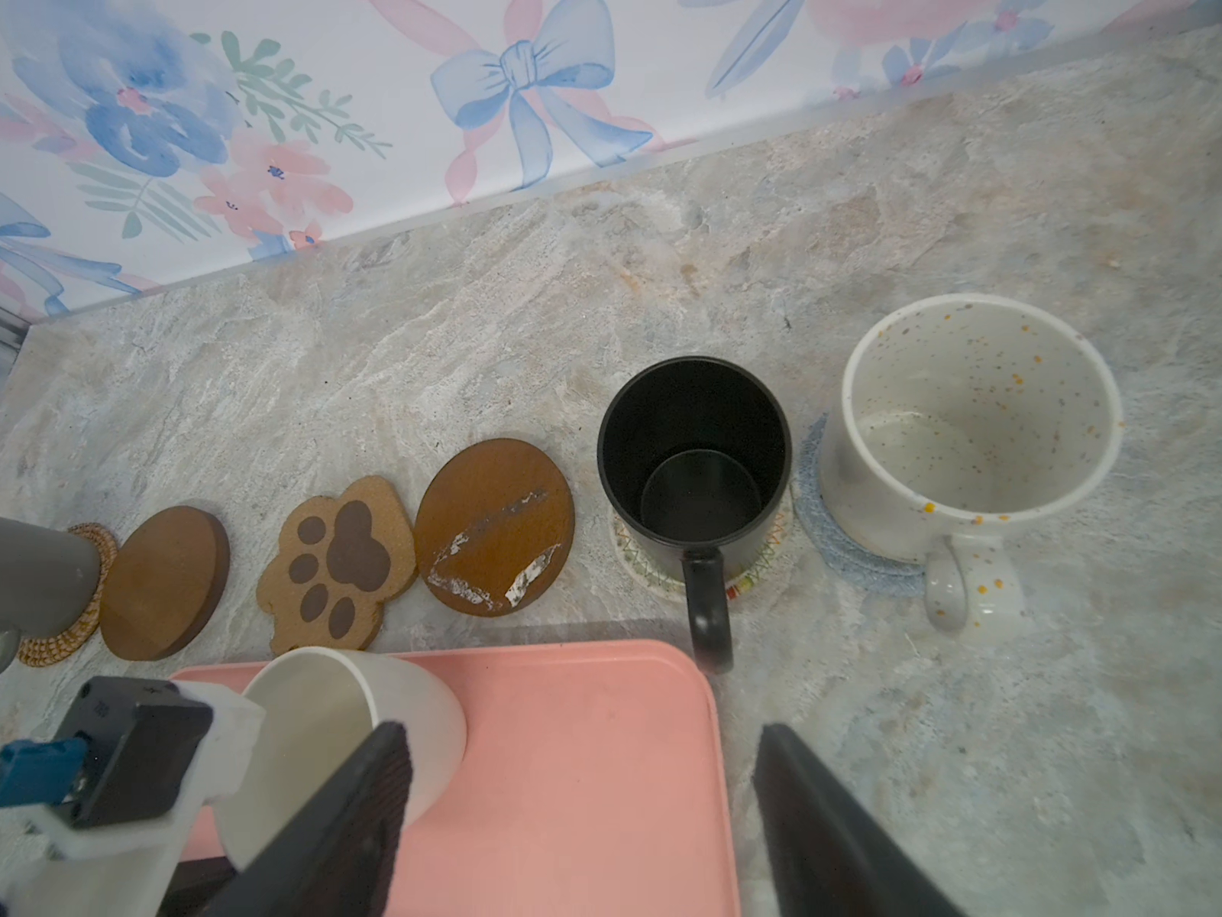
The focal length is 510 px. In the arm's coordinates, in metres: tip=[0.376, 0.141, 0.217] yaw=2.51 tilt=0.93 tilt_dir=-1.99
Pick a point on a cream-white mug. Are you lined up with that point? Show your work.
Cream-white mug: at (974, 431)
Going straight down, the gripper lands at: (692, 731)
Gap right in the picture ≈ 0.158 m
Gap up in the picture ≈ 0.134 m
Picture right, in the arm's axes = (cos(yaw), sin(yaw)) = (cos(2.51), sin(2.51)) = (-0.807, 0.590)
Picture up, in the arm's axes = (-sin(yaw), cos(yaw)) = (-0.590, -0.807)
Move = gap right × picture right + gap up × picture up = 0.158 × (-0.807, 0.590) + 0.134 × (-0.590, -0.807) = (-0.207, -0.015) m
Target = tip + move = (0.376, 0.141) + (-0.207, -0.015) = (0.169, 0.126) m
Distance to move = √((-0.207)² + (-0.015)²) = 0.208 m
Lined up (within 0.02 m)? 0.208 ≥ 0.02, so no
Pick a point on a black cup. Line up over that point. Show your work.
Black cup: at (693, 450)
Going straight down, the gripper lands at: (692, 731)
Gap right in the picture ≈ 0.013 m
Gap up in the picture ≈ 0.145 m
Picture right, in the arm's axes = (cos(yaw), sin(yaw)) = (cos(2.51), sin(2.51)) = (-0.807, 0.590)
Picture up, in the arm's axes = (-sin(yaw), cos(yaw)) = (-0.590, -0.807)
Move = gap right × picture right + gap up × picture up = 0.013 × (-0.807, 0.590) + 0.145 × (-0.590, -0.807) = (-0.096, -0.109) m
Target = tip + move = (0.376, 0.141) + (-0.096, -0.109) = (0.280, 0.032) m
Distance to move = √((-0.096)² + (-0.109)²) = 0.145 m
Already lined up (within 0.02 m)? 0.145 ≥ 0.02, so no
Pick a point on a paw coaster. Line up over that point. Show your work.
Paw coaster: at (342, 565)
Going straight down, the gripper lands at: (692, 731)
Gap right in the picture ≈ -0.240 m
Gap up in the picture ≈ 0.097 m
Picture right, in the arm's axes = (cos(yaw), sin(yaw)) = (cos(2.51), sin(2.51)) = (-0.807, 0.590)
Picture up, in the arm's axes = (-sin(yaw), cos(yaw)) = (-0.590, -0.807)
Move = gap right × picture right + gap up × picture up = -0.240 × (-0.807, 0.590) + 0.097 × (-0.590, -0.807) = (0.136, -0.220) m
Target = tip + move = (0.376, 0.141) + (0.136, -0.220) = (0.512, -0.079) m
Distance to move = √(0.136² + (-0.220)²) = 0.259 m
Already lined up (within 0.02 m)? 0.259 ≥ 0.02, so no
